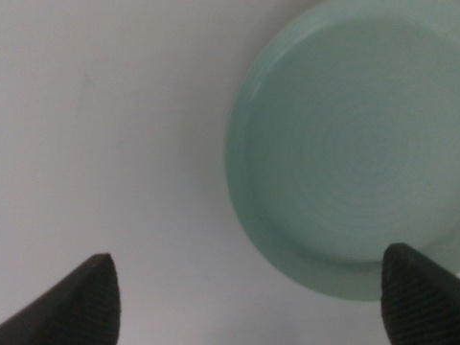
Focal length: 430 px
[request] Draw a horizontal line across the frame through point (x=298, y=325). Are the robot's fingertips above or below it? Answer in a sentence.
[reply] In the frame, the robot's fingertips are above point (x=298, y=325).
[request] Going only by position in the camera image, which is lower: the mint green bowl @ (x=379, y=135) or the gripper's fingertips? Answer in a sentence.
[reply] In the camera image, the gripper's fingertips appear lower than the mint green bowl @ (x=379, y=135).
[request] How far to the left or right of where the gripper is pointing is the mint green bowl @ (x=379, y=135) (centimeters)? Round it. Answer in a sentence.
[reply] The lateral offset of the mint green bowl from the gripper fingertips is 8 centimetres to the right.
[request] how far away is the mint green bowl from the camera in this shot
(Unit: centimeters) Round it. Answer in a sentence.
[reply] The mint green bowl sits 27 centimetres from the camera.
